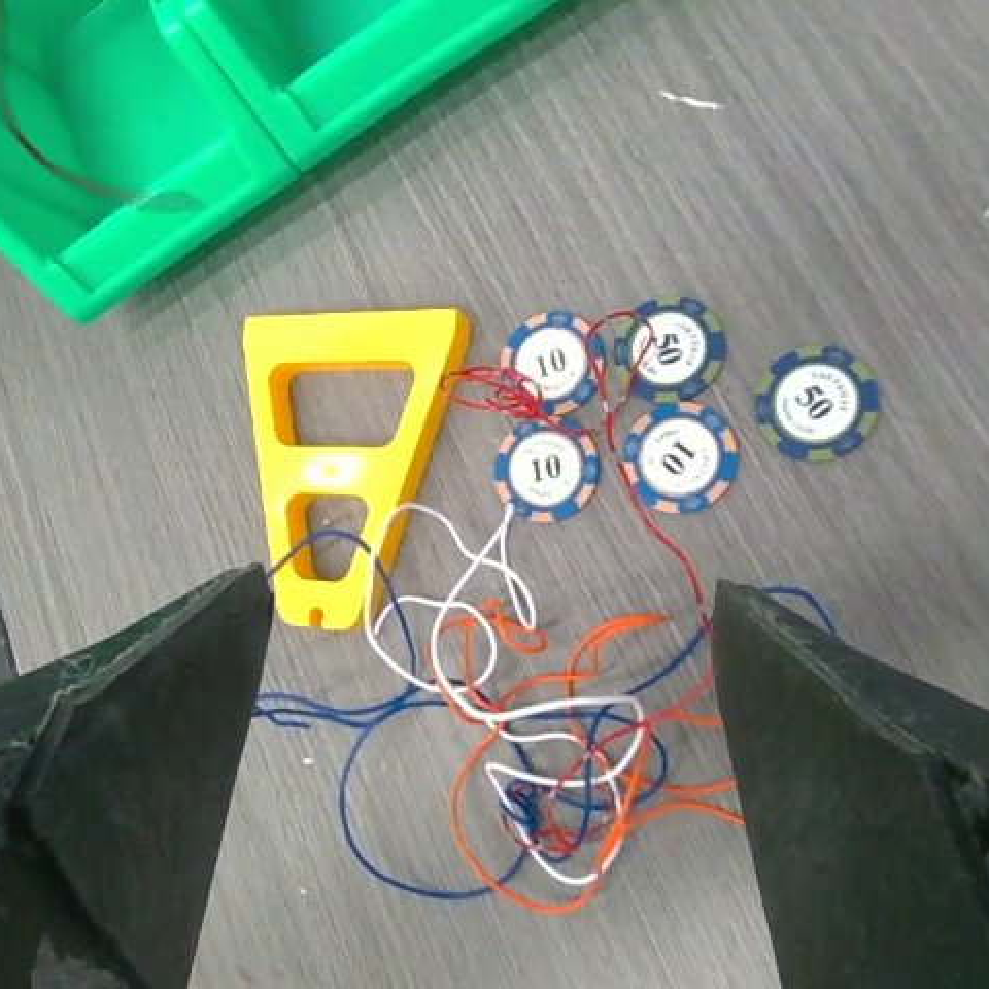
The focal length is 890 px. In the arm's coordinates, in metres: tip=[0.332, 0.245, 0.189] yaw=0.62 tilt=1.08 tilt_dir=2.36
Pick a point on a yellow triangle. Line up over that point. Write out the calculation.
Yellow triangle: pixel (349, 340)
Going straight down, the gripper lands at: (650, 626)
Gap right in the picture ≈ -0.113 m
Gap up in the picture ≈ 0.112 m
Picture right, in the arm's axes = (cos(yaw), sin(yaw)) = (cos(0.62), sin(0.62)) = (0.814, 0.581)
Picture up, in the arm's axes = (-sin(yaw), cos(yaw)) = (-0.581, 0.814)
Move = gap right × picture right + gap up × picture up = -0.113 × (0.814, 0.581) + 0.112 × (-0.581, 0.814) = (-0.157, 0.026) m
New position = tip + move = (0.332, 0.245) + (-0.157, 0.026) = (0.175, 0.271) m
Distance to move = √((-0.157)² + 0.026²) = 0.159 m
Lined up before moving (within 0.02 m)? 0.159 ≥ 0.02, so no
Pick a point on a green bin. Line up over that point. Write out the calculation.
Green bin: pixel (137, 118)
Going straight down, the gripper lands at: (650, 626)
Gap right in the picture ≈ -0.237 m
Gap up in the picture ≈ 0.242 m
Picture right, in the arm's axes = (cos(yaw), sin(yaw)) = (cos(0.62), sin(0.62)) = (0.814, 0.581)
Picture up, in the arm's axes = (-sin(yaw), cos(yaw)) = (-0.581, 0.814)
Move = gap right × picture right + gap up × picture up = -0.237 × (0.814, 0.581) + 0.242 × (-0.581, 0.814) = (-0.334, 0.059) m
New position = tip + move = (0.332, 0.245) + (-0.334, 0.059) = (-0.002, 0.304) m
Distance to move = √((-0.334)² + 0.059²) = 0.339 m
Lined up before moving (within 0.02 m)? 0.339 ≥ 0.02, so no
